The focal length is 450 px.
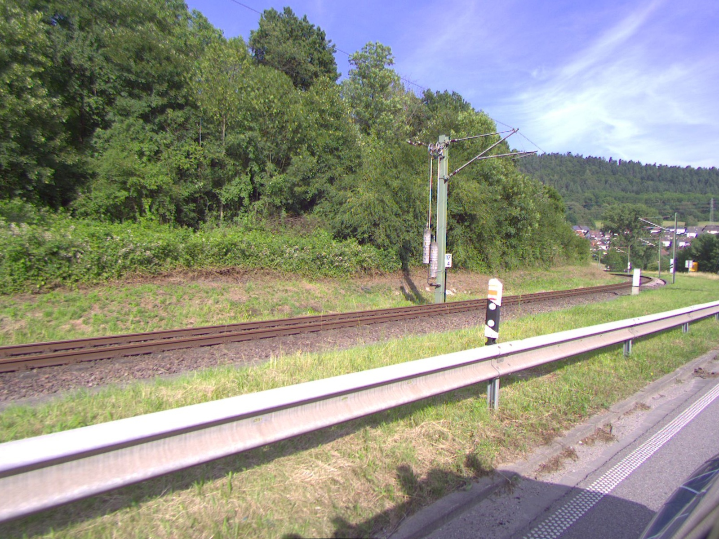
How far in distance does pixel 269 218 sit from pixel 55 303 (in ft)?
64.1

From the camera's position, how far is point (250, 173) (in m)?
32.7

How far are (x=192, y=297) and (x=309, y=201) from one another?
72.5 ft

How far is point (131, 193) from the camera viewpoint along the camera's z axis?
2731 cm

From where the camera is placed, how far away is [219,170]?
106 feet

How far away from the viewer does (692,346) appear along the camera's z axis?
8.32m

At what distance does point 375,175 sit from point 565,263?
34870 mm

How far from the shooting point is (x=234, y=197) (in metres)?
30.9

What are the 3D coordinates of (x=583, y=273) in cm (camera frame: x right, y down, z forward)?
(2561, 40, 5271)

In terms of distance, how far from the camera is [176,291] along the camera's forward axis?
619 inches

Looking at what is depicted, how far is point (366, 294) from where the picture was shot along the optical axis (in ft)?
73.1

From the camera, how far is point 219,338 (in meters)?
8.12

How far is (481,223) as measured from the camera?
35.2 metres

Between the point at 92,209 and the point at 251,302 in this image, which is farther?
the point at 92,209

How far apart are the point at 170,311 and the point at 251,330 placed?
5469 millimetres

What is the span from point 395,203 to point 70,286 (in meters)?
20.6

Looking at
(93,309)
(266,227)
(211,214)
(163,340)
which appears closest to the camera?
(163,340)

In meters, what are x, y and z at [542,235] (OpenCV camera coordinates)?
(20.73, -3.75, 51.75)

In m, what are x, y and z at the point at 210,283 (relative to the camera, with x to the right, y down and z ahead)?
(-5.91, 0.52, 17.38)

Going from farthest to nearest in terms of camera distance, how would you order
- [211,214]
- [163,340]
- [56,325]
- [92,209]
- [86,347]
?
[211,214] → [92,209] → [56,325] → [163,340] → [86,347]

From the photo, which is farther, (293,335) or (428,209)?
(428,209)

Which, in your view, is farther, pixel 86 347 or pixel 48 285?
pixel 48 285

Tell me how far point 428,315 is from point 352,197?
705 inches
